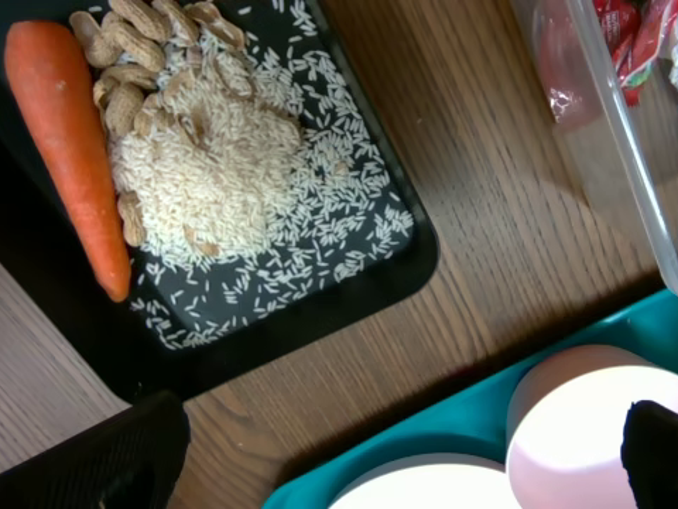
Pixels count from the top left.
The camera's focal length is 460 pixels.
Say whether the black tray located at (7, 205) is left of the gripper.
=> yes
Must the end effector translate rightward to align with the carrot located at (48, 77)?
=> no
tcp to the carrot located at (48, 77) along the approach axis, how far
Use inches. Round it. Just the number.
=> 5
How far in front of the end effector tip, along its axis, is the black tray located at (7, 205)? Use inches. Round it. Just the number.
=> 5
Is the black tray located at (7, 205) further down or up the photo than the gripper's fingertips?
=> up
